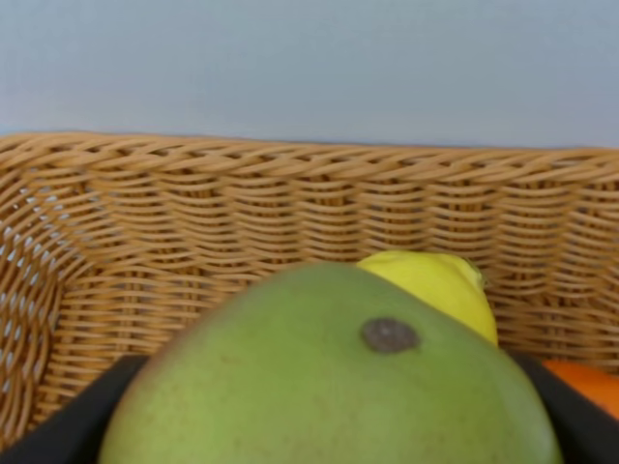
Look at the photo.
- I want to know how far the spot at (194, 237) is from the camera. A rough figure will do.
- roughly 9 inches
- What distance separates the spot at (316, 243) from the camera? A rough figure will do.
- roughly 9 inches
- Please compare the spot at (296, 254) and the spot at (383, 17) and say which is nearer to the camera.
- the spot at (383, 17)
- is the spot at (46, 264) further away than 5.7 inches from cam
Yes or no?
- yes
- Tell me whether the spot at (577, 62) is closer to the camera than the spot at (463, 250). Yes or no?
- yes
